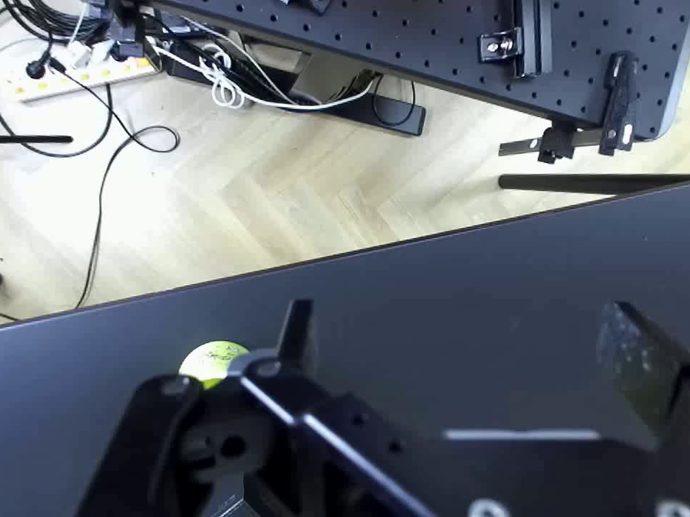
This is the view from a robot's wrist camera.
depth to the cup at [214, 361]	502 mm.
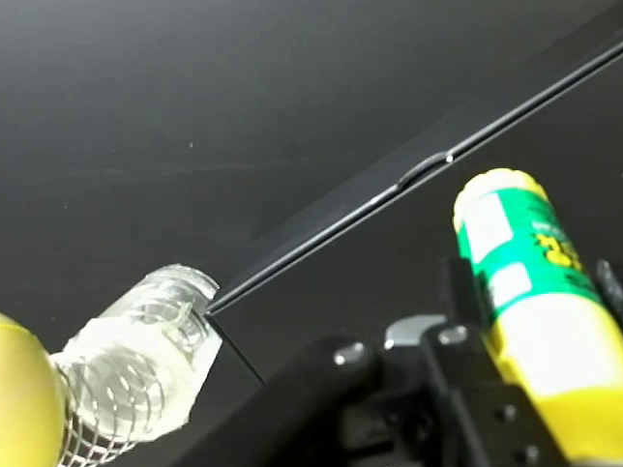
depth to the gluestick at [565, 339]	128 mm.
